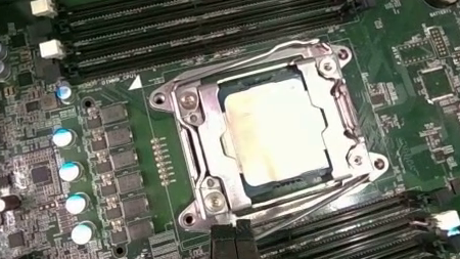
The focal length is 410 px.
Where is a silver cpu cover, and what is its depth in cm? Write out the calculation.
Pixel: (263, 135)
Opposite edges: (185, 157), (353, 110)
Span in pixels = √((353 − 185)² + (157 − 110)²) = 174 px
Real span ≈ 8.3 cm
Distance from the camera = focal length × real span / span in pixels = 410 × 8.3 / 174 = 19.6 cm
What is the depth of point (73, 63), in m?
0.176
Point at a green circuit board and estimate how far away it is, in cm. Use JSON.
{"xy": [424, 59], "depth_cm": 20.9}
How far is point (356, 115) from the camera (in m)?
0.198
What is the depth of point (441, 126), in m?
0.203
